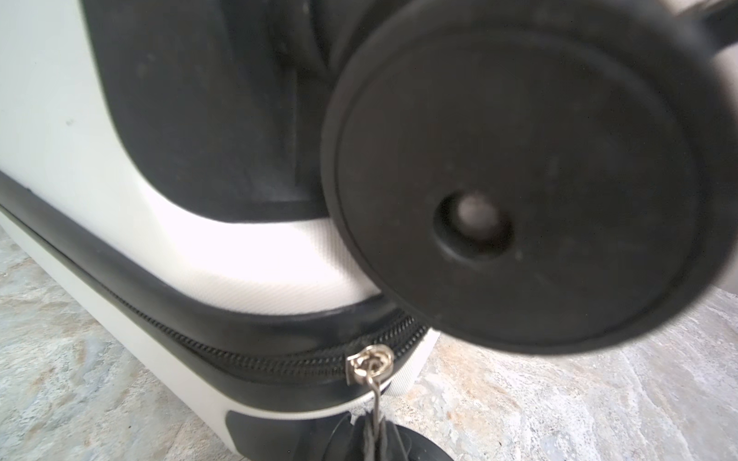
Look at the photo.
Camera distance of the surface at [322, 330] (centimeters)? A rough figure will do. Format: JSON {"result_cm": 8}
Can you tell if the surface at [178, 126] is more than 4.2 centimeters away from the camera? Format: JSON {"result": true}
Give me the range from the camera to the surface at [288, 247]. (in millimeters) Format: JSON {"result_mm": 70}
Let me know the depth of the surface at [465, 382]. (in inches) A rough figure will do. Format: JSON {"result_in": 9}
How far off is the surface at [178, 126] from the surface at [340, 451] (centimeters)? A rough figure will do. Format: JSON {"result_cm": 12}
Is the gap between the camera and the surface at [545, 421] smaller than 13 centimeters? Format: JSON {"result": false}
